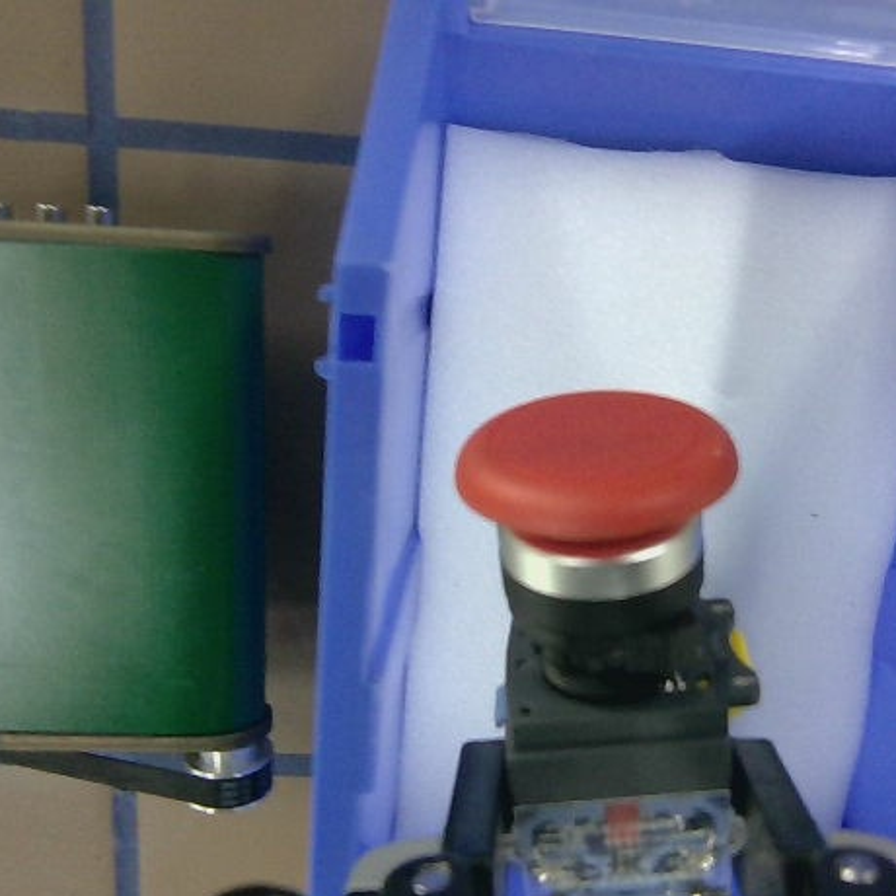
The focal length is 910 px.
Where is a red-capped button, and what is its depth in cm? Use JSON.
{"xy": [598, 472], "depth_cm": 13.3}
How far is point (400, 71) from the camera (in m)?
0.225
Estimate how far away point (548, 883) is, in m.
0.147
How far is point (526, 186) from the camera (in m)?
0.291
